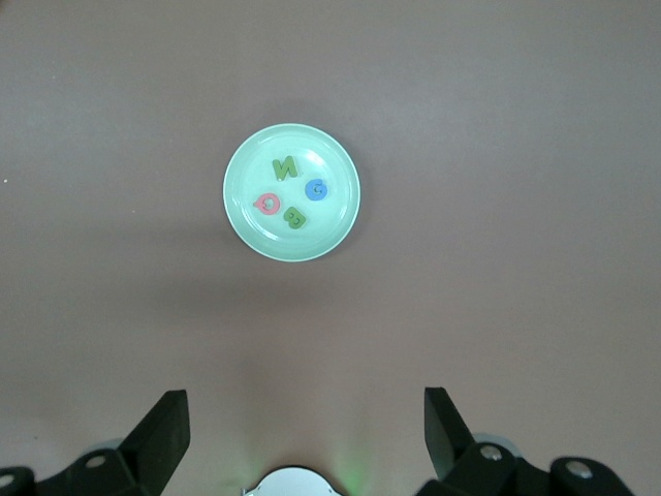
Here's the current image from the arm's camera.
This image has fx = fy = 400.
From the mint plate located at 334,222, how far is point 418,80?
23.6 centimetres
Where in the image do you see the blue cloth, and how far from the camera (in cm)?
not visible
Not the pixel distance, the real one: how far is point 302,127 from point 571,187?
40.7 centimetres
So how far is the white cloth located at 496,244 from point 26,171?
not visible
